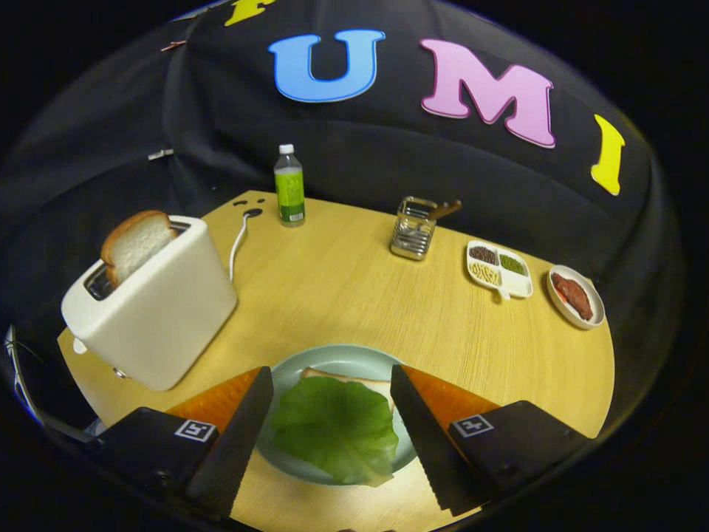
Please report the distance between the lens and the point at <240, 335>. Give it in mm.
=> About 313 mm.
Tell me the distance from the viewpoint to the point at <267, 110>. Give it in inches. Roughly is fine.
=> About 22 in.
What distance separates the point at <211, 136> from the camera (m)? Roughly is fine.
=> About 0.66 m.
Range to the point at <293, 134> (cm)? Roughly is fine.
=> About 61 cm.
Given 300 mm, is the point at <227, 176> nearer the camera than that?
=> No.
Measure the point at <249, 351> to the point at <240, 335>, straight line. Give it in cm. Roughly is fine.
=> About 4 cm.
